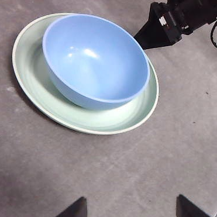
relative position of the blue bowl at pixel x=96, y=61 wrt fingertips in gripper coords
5.4cm left / 4.2cm up / 30.7cm forward
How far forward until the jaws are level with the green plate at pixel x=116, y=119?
~24.9cm
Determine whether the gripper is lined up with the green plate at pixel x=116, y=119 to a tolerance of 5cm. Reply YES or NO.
YES
